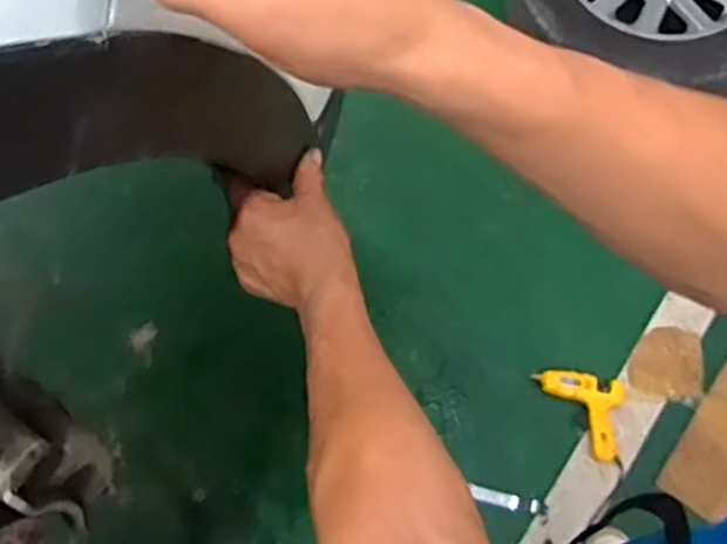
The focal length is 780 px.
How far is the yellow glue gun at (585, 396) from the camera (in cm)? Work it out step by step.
Opposite edges: (545, 370), (616, 460)
Real span ≈ 22.6 cm
Span in pixels = √((616 − 545)² + (460 − 370)²) = 115 px
Depth = focal length × real span ÷ span in pixels = 780 × 22.6 ÷ 115 = 153.3 cm
